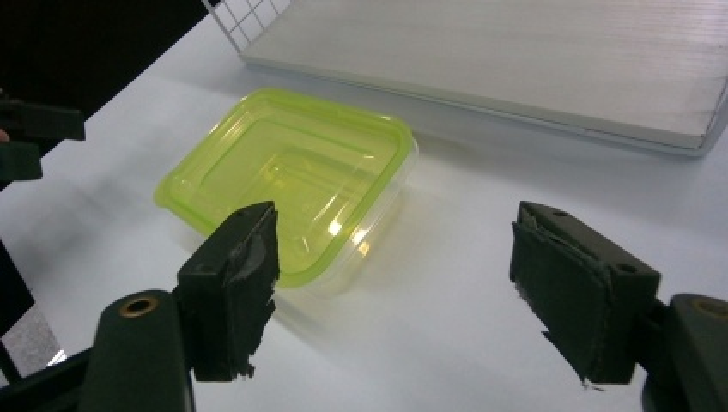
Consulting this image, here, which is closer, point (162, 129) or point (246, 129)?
point (246, 129)

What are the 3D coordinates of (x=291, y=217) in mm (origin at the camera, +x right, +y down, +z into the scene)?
(-47, 8, 245)

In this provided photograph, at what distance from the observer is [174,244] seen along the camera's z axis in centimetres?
28.5

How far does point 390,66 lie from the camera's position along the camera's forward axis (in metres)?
0.30

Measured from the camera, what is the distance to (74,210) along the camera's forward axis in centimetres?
35.6

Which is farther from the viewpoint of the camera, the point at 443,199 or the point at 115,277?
the point at 115,277

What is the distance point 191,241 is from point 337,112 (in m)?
0.15

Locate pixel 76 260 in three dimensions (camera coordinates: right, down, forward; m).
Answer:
(-0.243, 0.046, 0.313)

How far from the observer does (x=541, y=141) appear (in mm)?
227

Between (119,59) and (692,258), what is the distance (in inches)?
43.27

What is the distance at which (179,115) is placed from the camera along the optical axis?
0.39 m

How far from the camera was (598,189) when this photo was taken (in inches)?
7.83

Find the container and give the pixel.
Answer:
(292, 184)

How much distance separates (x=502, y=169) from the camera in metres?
0.23

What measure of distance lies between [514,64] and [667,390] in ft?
0.77

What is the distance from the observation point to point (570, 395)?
154 mm

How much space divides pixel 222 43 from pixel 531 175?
40.3 cm

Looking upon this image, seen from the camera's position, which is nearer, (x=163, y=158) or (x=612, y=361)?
(x=612, y=361)
